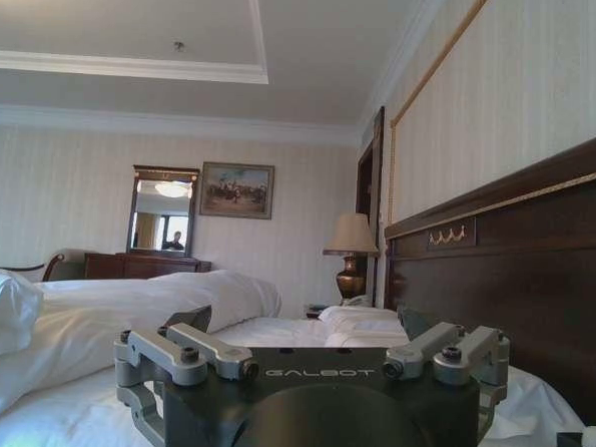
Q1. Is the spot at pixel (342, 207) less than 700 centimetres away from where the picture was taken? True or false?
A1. true

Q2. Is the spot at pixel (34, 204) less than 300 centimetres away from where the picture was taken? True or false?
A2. false

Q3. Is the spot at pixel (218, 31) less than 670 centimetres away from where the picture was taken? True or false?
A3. true

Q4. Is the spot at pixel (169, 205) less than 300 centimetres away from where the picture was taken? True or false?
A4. false

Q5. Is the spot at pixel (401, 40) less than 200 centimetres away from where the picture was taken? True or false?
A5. false

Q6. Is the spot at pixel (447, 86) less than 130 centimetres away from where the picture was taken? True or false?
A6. false

